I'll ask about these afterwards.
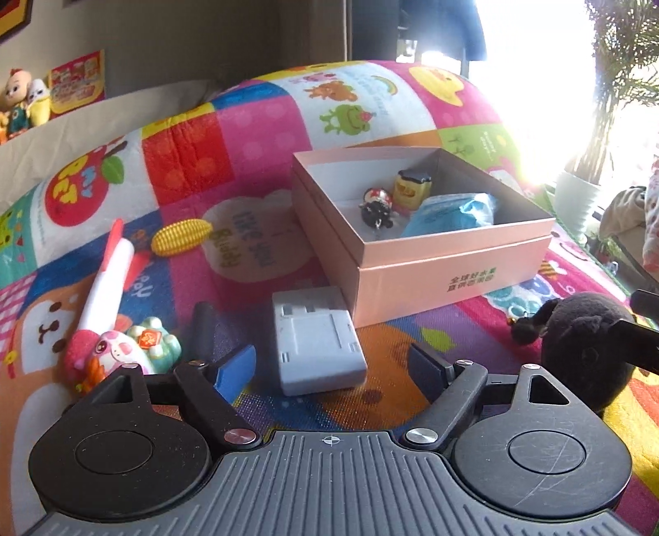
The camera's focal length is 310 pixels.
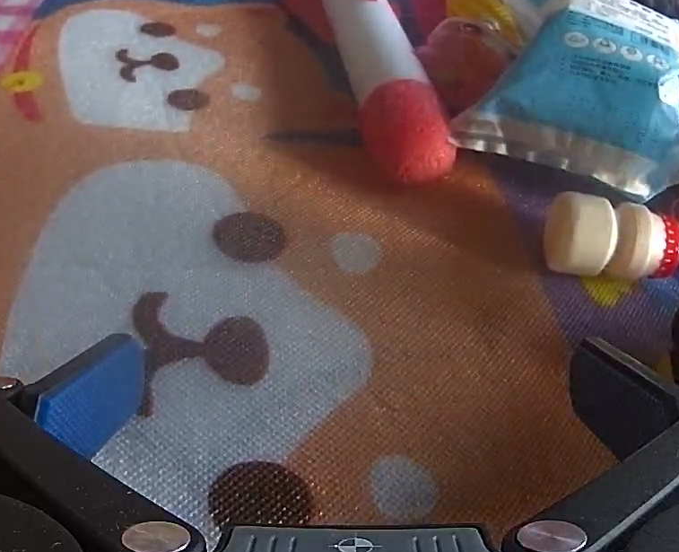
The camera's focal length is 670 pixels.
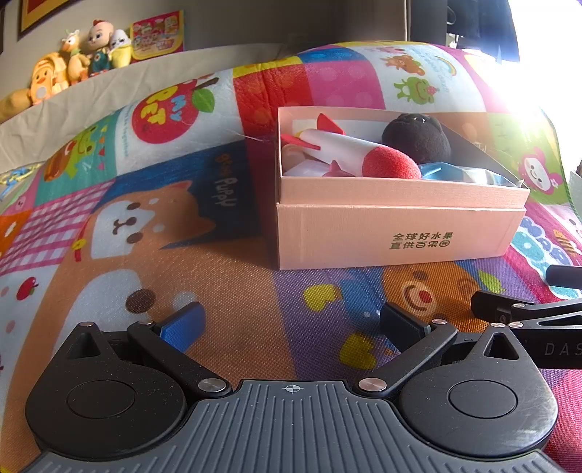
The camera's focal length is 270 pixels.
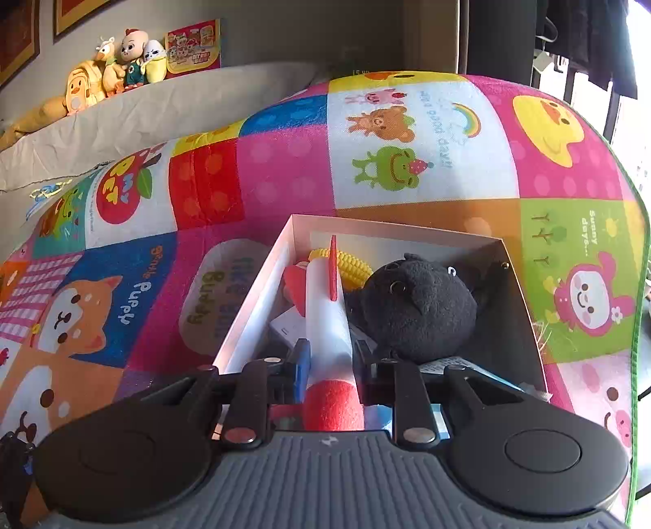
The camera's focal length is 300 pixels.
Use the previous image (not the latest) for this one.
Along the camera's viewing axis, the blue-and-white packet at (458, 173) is 16cm out.
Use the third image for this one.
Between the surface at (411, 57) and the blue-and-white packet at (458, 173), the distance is 32cm.
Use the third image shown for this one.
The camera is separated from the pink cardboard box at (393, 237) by 17cm.
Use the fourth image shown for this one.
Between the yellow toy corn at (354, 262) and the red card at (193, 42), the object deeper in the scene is the red card.
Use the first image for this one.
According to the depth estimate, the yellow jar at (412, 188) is 33cm from the camera.
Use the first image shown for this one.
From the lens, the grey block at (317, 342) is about 17cm away.
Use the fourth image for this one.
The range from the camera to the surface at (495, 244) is 24cm.
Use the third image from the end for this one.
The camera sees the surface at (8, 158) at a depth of 21cm.
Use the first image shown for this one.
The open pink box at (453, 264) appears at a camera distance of 20cm.
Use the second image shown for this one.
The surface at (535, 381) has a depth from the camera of 18cm.
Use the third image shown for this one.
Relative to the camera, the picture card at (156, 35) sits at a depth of 80cm.
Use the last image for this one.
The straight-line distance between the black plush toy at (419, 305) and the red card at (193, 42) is 124cm.
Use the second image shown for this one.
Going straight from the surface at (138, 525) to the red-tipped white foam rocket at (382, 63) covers 21cm.
